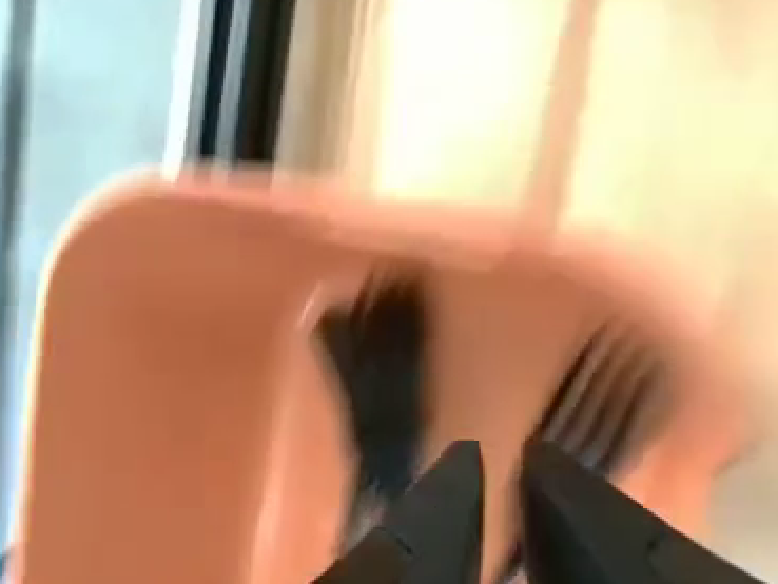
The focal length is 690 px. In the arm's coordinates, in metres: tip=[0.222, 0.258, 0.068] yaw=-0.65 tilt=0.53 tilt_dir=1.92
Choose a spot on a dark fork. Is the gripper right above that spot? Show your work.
Dark fork: pixel (601, 410)
Where the gripper would land: (616, 408)
Gap right in the image ≈ -0.003 m
Gap up in the image ≈ -0.001 m
Image right, in the arm's axes = (cos(yaw), sin(yaw)) = (cos(-0.65), sin(-0.65)) = (0.796, -0.605)
Image up, in the arm's axes = (-sin(yaw), cos(yaw)) = (0.605, 0.796)
Move = gap right × image right + gap up × image up = -0.003 × (0.796, -0.605) + (-0.001) × (0.605, 0.796) = (-0.003, 0.001) m
Target = tip + move = (0.222, 0.258) + (-0.003, 0.001) = (0.219, 0.259) m
Length of the move = √((-0.003)² + 0.001²) = 0.003 m
Lined up (within 0.02 m)? 0.003 < 0.02, so yes
